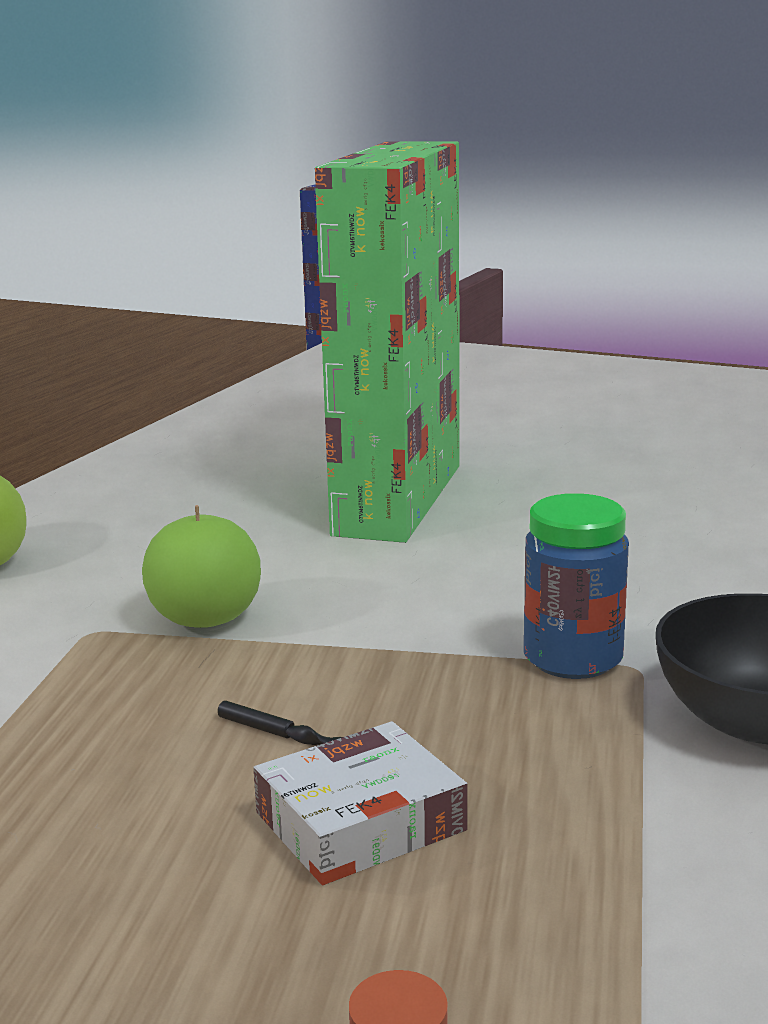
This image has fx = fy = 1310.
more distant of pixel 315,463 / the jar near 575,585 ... pixel 315,463
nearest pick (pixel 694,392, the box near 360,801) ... the box near 360,801
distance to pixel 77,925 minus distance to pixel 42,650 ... -0.256 m
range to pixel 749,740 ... 0.701 m
